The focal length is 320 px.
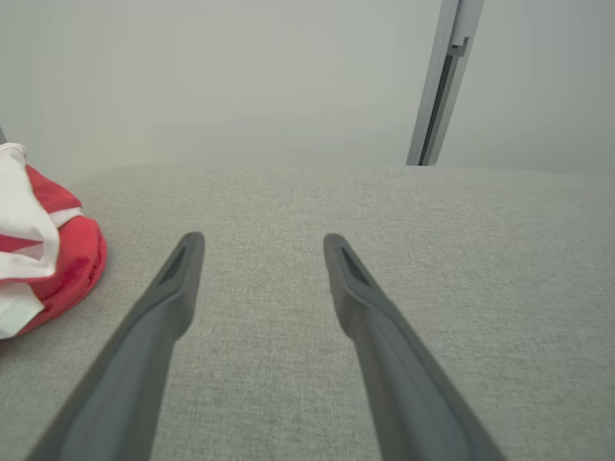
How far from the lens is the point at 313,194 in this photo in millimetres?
347

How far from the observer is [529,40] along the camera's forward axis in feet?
2.006

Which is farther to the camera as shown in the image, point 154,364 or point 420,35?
point 420,35

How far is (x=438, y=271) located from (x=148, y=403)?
22.8 centimetres

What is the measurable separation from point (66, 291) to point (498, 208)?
0.385m

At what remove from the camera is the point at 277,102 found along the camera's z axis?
2.161 ft

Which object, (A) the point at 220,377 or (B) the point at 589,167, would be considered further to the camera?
(B) the point at 589,167

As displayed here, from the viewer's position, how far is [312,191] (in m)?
0.353

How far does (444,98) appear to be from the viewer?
68.1 cm

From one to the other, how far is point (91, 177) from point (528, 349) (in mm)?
505

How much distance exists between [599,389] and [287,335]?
0.174 metres

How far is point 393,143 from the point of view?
0.718 meters

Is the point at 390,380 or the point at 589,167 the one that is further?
the point at 589,167

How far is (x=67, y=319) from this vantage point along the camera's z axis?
0.200 metres

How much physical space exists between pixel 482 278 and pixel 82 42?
31.27 inches

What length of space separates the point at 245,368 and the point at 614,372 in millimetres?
212

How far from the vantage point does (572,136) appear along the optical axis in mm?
712

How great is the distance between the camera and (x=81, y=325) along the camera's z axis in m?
0.197

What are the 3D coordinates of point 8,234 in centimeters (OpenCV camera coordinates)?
(-16.9, 0.3, 15.6)

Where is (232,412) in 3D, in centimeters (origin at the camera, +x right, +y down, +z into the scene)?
(-3.9, 9.6, 16.3)

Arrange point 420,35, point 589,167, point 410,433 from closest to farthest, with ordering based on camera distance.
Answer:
point 410,433 < point 420,35 < point 589,167

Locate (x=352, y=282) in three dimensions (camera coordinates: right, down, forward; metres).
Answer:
(0.011, 0.014, 0.084)

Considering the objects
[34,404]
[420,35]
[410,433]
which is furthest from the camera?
[420,35]
